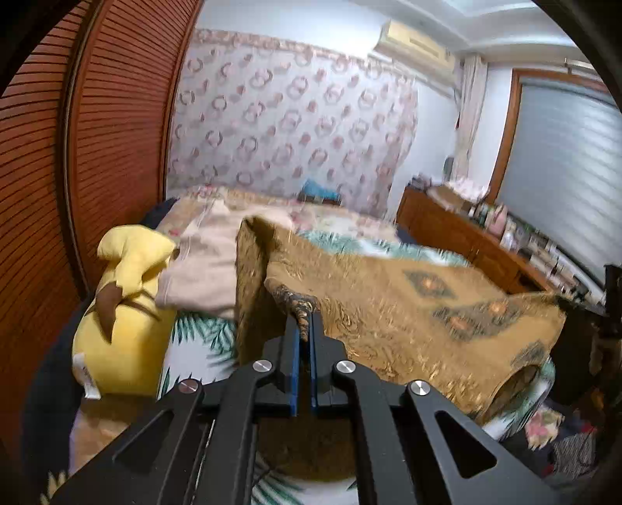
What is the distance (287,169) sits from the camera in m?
2.024

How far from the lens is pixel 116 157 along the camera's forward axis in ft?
1.926

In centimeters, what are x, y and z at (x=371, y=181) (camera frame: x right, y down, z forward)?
(63.8, -75.7, 214.3)

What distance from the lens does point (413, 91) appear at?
1690 mm

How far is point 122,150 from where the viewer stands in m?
0.615

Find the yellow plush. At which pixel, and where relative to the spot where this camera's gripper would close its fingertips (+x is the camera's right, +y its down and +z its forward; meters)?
(124, 311), offset (-0.277, 0.043, 0.158)

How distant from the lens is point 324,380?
0.074 metres

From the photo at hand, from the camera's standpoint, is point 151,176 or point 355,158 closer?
point 151,176

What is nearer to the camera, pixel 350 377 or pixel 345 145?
pixel 350 377

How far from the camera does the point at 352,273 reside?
1.240ft

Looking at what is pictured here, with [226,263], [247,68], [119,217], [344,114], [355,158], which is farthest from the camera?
[355,158]

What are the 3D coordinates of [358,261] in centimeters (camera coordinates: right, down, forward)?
(9.5, 0.1, 41.6)

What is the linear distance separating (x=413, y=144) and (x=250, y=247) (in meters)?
2.313

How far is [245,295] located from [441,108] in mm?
2632

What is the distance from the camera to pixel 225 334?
0.237 m

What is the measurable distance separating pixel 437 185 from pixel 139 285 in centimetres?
219.2

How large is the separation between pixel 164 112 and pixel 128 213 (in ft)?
1.750

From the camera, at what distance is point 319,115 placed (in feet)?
5.920
